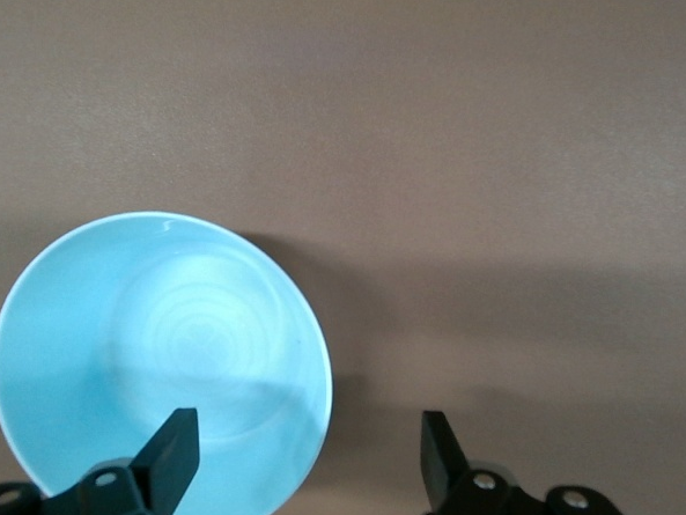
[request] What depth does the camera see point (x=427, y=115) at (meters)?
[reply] 0.183 m
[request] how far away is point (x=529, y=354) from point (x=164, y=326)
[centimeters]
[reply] 15.6 cm
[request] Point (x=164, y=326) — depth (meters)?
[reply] 0.192 m
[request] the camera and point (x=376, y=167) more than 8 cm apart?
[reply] Yes
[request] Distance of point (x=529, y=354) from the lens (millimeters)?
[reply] 189 mm
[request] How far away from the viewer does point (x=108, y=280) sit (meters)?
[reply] 0.179 m
